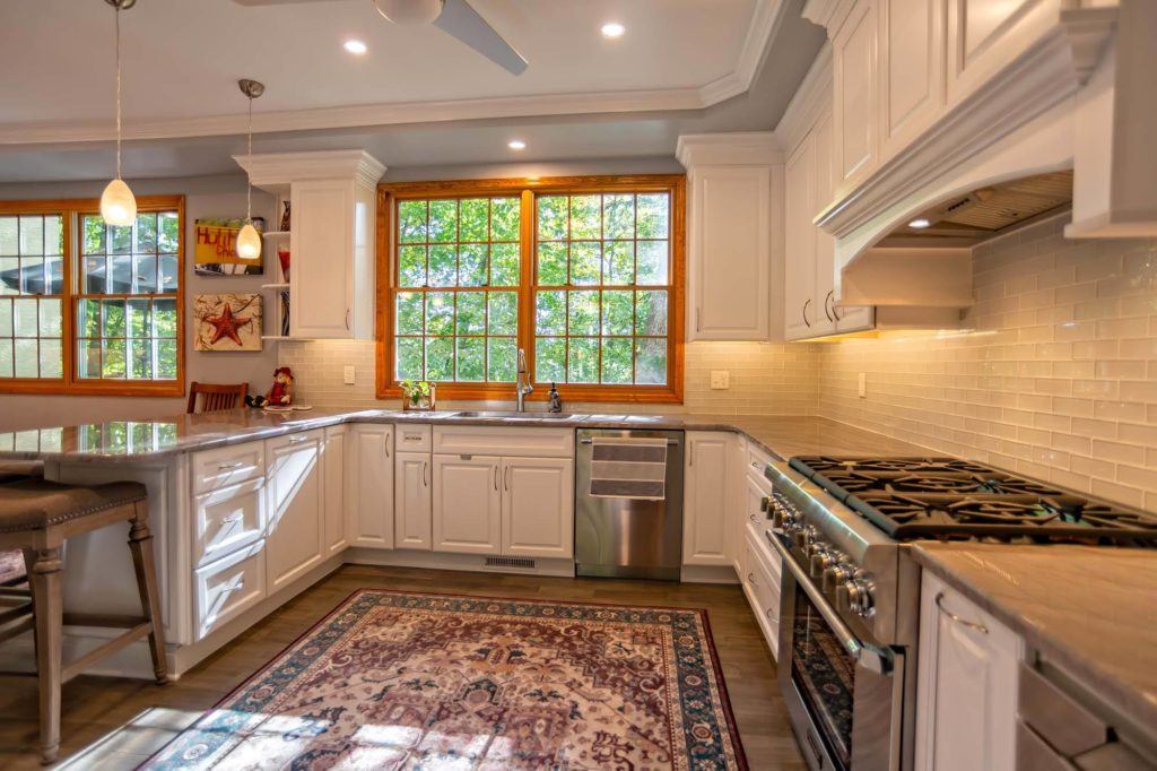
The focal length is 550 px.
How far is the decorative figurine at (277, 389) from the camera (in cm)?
381.8
